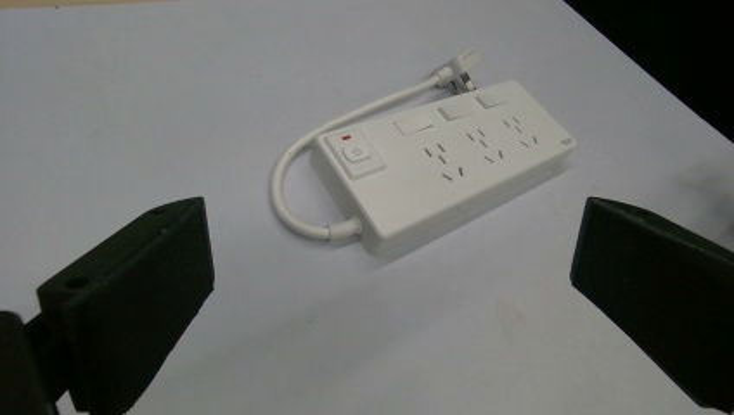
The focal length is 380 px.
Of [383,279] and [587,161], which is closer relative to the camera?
[383,279]

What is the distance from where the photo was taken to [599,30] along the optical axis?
580 millimetres

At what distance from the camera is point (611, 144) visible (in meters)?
0.377

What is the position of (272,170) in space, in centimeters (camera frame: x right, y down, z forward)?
(-6.5, -2.6, 25.9)

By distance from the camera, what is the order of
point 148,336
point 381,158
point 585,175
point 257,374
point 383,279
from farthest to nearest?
point 585,175 > point 381,158 > point 383,279 > point 257,374 > point 148,336

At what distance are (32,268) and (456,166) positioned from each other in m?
0.255

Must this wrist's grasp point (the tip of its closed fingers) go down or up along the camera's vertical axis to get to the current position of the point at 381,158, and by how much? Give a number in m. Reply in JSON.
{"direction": "up", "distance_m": 0.041}

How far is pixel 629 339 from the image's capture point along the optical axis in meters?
0.258

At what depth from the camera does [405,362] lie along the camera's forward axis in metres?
0.211

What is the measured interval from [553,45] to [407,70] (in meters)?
0.224

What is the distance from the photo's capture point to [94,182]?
0.222 metres

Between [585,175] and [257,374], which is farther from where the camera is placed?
[585,175]

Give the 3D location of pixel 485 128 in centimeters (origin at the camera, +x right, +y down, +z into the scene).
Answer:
(9.5, -6.3, 30.0)

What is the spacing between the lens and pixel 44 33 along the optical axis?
272 millimetres

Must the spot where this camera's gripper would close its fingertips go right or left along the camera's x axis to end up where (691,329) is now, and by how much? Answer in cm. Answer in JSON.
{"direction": "right", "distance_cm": 4.8}

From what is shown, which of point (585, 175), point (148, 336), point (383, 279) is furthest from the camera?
point (585, 175)

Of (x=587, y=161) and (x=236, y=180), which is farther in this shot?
(x=587, y=161)

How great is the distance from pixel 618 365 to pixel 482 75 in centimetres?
28.1

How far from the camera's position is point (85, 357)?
0.056m

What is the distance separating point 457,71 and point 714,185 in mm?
300

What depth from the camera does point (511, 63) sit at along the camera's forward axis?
409 millimetres

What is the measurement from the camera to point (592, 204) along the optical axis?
3.41 inches

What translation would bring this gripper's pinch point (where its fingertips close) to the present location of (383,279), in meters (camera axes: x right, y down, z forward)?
(0.000, 0.037, 0.121)

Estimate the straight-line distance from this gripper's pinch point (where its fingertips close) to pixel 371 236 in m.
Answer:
0.119

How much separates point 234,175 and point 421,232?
131mm

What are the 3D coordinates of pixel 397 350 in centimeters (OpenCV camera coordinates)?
(1.7, 8.1, 21.3)

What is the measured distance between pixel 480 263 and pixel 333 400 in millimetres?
131
